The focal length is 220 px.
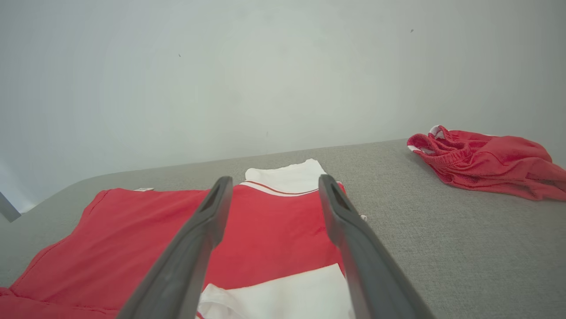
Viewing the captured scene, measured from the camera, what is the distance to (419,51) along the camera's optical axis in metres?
0.506

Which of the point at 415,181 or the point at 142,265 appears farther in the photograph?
the point at 415,181

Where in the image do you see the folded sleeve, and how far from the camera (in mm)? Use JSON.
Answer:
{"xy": [287, 296], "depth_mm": 193}

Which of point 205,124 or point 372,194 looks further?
point 205,124

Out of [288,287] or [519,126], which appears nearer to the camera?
[288,287]

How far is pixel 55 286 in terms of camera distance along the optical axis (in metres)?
0.245

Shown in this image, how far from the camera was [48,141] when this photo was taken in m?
0.754

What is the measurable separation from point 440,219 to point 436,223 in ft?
0.034

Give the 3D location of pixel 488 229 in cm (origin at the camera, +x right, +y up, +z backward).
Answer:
(21.9, -5.8, -22.0)

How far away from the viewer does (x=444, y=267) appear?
0.642 feet

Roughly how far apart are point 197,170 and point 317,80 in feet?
1.229

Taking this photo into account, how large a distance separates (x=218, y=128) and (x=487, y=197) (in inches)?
24.52

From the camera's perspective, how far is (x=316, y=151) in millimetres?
465

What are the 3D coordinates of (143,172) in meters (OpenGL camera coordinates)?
(-0.340, 0.006, -0.517)

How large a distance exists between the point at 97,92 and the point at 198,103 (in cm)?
32.7

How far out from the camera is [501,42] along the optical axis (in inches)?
18.73

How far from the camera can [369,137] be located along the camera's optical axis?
0.614 metres

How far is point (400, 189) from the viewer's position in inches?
11.66
